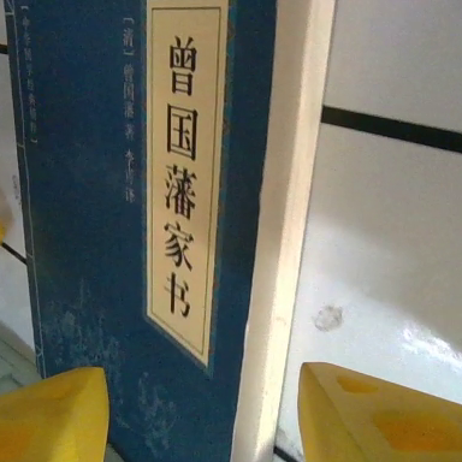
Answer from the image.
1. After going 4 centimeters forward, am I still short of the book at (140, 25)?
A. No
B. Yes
B.
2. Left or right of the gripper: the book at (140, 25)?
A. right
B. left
B.
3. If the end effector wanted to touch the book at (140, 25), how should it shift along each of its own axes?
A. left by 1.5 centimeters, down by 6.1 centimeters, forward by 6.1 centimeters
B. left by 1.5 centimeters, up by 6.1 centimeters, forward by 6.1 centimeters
B.
